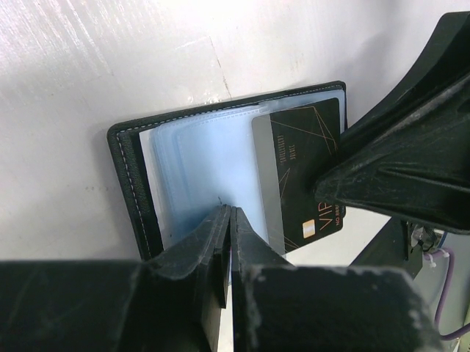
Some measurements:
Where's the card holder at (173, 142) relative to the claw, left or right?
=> left
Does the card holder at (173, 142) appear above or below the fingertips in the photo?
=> above
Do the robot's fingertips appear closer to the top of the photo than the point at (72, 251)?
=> yes
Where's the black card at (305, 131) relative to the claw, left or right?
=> right
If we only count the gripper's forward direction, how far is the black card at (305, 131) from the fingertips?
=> 4.3cm
